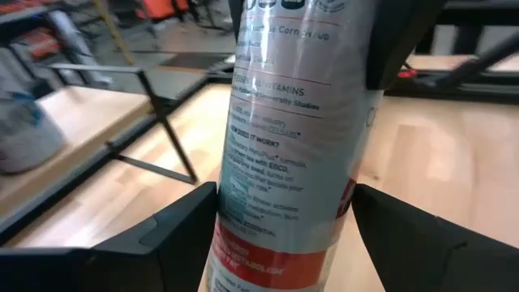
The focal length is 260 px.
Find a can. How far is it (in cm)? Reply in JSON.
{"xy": [303, 105], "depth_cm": 7.9}
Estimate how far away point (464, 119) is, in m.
0.386
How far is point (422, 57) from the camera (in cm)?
55.1
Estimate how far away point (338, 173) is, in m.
0.086
